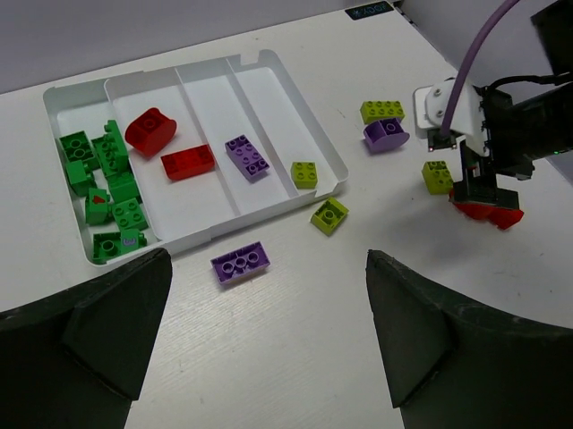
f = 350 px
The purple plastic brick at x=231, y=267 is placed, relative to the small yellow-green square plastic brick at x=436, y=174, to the left in this shot.
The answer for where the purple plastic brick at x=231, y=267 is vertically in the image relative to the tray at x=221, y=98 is down.
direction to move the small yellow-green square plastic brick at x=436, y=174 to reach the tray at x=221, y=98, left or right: left
